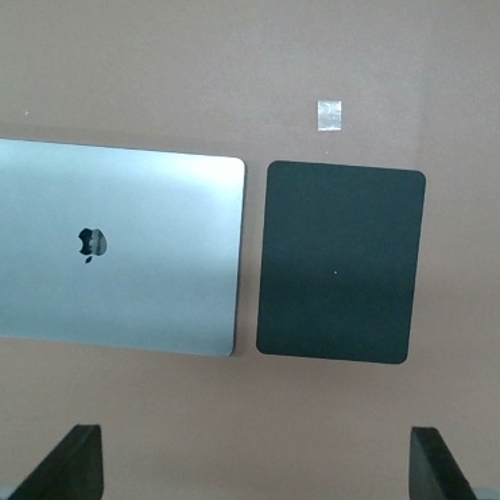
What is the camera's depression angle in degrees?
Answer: 80
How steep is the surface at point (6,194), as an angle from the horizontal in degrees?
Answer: 1
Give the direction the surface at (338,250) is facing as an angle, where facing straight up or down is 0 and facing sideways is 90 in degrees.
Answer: 0
